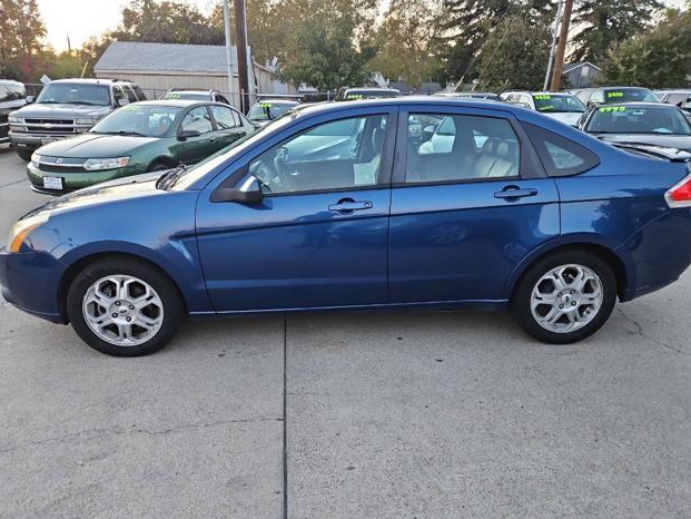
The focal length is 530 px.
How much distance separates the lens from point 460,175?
3.48 meters

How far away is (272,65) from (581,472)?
50.3 meters

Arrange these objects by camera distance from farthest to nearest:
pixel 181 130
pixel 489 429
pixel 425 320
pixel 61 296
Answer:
1. pixel 181 130
2. pixel 425 320
3. pixel 61 296
4. pixel 489 429

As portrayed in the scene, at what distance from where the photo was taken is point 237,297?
137 inches

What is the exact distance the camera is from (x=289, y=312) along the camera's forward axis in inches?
140

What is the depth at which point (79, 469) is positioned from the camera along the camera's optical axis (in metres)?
2.53

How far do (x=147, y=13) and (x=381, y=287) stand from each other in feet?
218

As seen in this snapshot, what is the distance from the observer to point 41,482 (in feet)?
8.02

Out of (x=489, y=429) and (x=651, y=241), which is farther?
(x=651, y=241)

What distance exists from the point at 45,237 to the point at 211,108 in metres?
6.63

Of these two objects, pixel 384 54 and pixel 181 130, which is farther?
pixel 384 54

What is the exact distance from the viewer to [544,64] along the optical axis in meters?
32.4

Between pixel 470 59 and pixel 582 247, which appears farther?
pixel 470 59

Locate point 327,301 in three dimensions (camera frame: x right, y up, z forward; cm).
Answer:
(-12, -28, 353)

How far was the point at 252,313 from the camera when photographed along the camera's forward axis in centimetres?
355

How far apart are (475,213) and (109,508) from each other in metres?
2.57

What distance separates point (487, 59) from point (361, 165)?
3447cm

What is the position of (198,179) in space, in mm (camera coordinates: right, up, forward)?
(-946, 513, 3406)

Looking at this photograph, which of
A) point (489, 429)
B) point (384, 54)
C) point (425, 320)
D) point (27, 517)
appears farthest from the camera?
point (384, 54)

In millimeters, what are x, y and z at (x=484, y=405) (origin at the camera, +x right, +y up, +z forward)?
(801, -843, 3028)

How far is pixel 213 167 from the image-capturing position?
345 centimetres

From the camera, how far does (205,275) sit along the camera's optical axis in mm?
3387

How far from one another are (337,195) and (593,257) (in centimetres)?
180
